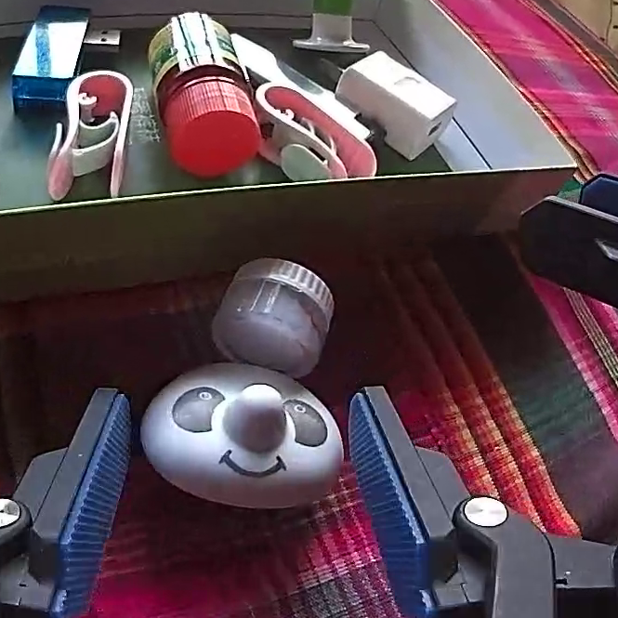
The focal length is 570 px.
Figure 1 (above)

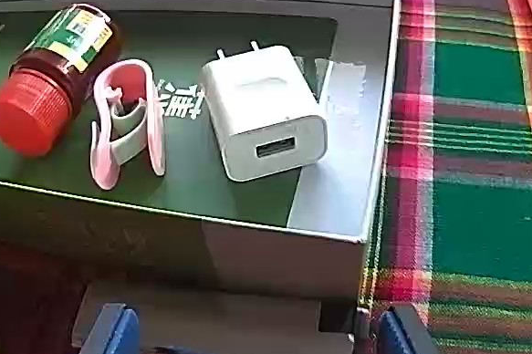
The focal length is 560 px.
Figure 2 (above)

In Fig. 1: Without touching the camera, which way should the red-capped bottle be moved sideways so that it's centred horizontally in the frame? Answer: Right
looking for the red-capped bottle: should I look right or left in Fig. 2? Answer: Left
